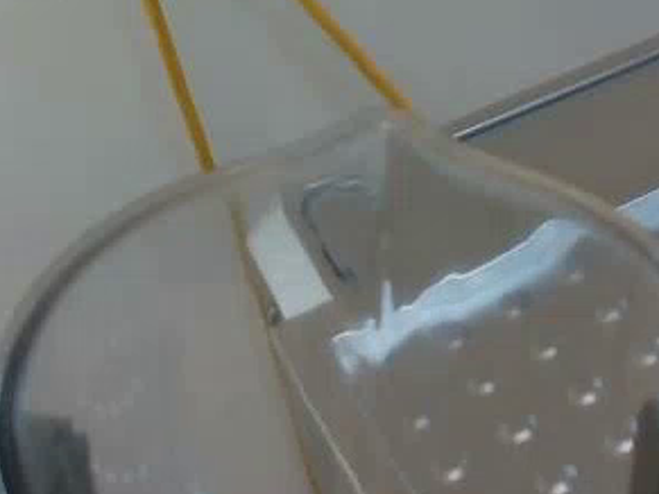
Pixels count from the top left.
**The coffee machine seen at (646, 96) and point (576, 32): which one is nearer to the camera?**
Looks like the coffee machine seen at (646, 96).

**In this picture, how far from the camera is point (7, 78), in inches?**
The camera is 39.4 inches from point (7, 78).

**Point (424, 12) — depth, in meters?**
1.097 meters.

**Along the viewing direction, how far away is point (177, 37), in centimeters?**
103.7 centimeters from the camera.

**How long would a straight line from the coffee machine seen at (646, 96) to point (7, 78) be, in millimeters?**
Best guess: 702 millimeters.

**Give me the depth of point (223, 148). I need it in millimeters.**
About 1081 millimeters from the camera.

